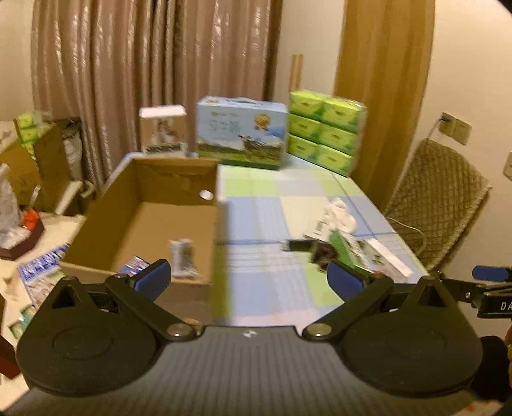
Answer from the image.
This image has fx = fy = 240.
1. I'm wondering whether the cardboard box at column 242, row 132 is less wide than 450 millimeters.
yes
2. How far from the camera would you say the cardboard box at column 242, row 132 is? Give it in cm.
71.9
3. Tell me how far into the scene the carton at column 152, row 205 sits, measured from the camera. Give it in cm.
57.0
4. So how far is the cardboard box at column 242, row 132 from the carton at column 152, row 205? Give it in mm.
352
